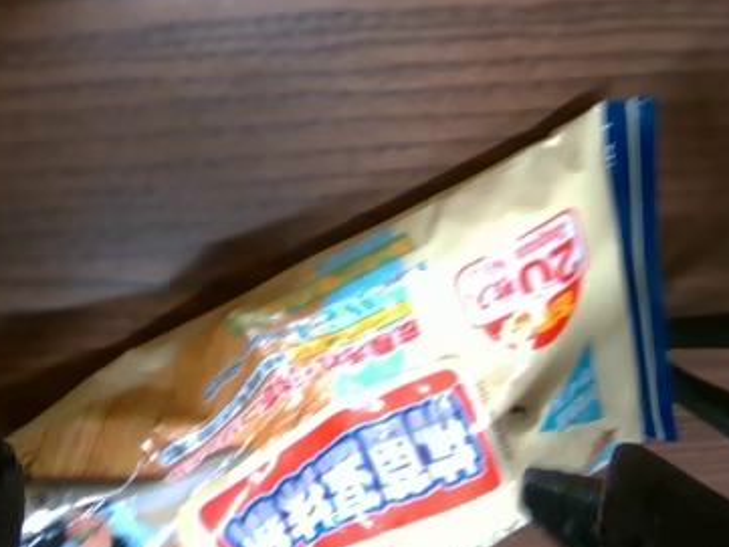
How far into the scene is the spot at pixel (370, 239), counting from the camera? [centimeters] 18.5
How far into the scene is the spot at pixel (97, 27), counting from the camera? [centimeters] 13.8
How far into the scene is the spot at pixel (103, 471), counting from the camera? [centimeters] 16.5
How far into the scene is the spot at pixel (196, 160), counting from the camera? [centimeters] 16.1
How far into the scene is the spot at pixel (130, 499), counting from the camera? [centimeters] 16.9
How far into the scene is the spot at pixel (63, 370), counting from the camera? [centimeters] 17.6
